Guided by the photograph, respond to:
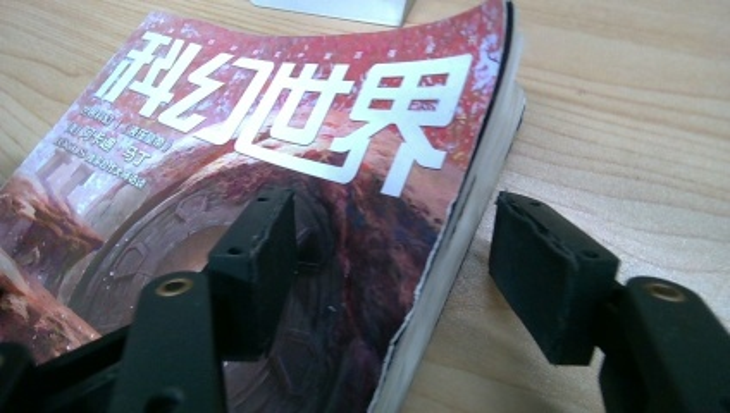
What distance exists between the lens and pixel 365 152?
119mm

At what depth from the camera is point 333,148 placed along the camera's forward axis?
127 mm

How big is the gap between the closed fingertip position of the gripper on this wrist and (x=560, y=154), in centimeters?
6.0

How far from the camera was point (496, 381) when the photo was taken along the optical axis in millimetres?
100

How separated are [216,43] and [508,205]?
0.512 ft

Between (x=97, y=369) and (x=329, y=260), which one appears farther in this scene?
(x=329, y=260)

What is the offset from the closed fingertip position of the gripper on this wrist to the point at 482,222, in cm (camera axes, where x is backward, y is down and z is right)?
(-0.6, -0.1, 2.8)

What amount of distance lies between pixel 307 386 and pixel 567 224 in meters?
0.077

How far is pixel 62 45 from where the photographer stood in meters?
0.202

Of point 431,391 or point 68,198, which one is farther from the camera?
point 68,198

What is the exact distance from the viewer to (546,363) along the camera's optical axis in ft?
0.326

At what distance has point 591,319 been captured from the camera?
7.0cm

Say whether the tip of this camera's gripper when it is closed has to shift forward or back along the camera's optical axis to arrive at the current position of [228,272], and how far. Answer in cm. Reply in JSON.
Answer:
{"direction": "back", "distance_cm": 4.5}

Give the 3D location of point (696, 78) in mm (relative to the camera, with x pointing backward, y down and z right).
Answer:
(-122, -42, 109)

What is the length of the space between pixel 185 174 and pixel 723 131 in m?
0.183

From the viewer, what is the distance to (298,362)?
0.102m

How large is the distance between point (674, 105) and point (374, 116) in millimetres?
97

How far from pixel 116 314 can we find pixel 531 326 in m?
0.128

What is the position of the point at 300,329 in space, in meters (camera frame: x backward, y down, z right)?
(-0.094, 0.031, -0.016)

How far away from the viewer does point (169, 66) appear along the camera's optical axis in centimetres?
17.6

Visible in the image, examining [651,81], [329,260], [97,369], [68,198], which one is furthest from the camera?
[68,198]

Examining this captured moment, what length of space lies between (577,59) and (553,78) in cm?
1.2

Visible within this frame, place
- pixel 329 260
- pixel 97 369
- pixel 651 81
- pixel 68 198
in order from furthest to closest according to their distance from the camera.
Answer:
pixel 68 198 > pixel 651 81 > pixel 329 260 > pixel 97 369

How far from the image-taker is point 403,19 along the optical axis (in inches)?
6.19

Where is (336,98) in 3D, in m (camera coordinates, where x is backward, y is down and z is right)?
(-0.137, -0.039, -0.010)

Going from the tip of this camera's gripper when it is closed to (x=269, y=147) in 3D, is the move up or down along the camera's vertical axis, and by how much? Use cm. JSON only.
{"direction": "up", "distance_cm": 2.9}
